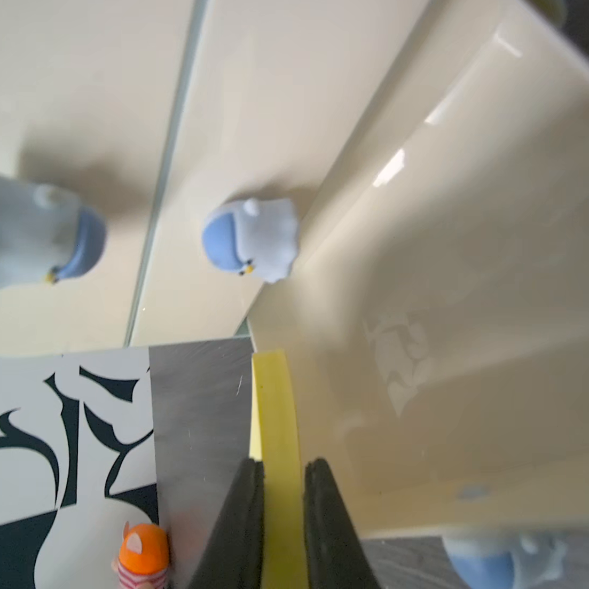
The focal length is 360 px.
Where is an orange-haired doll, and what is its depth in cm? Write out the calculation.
Location: (140, 565)
Opposite edges: (118, 555), (168, 555)
Apparent span = 168 − 118 = 50 px
Actual span ≈ 7.2 cm
Distance = focal length × actual span ÷ apparent span = 360 × 7.2 ÷ 50 = 51.8 cm
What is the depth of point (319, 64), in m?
0.093
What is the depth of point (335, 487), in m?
0.082
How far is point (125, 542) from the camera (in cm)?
54.6
